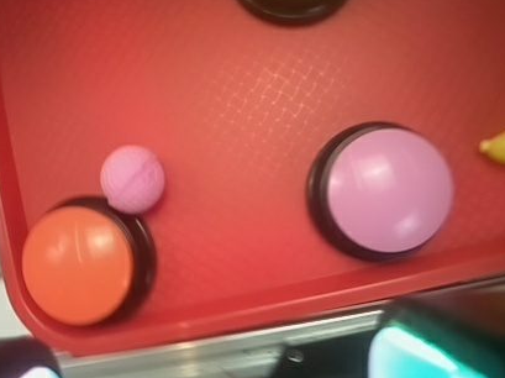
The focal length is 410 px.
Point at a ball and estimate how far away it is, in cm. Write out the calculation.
Location: (133, 179)
Opposite edges: (132, 145), (132, 214)
Span in the image = 214 - 145 = 69 px
True span ≈ 4.1 cm
Distance = focal length · true span / span in the image = 410 · 4.1 / 69 = 24.4 cm
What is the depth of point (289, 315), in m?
0.249
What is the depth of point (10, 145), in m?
0.279
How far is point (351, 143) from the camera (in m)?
0.230
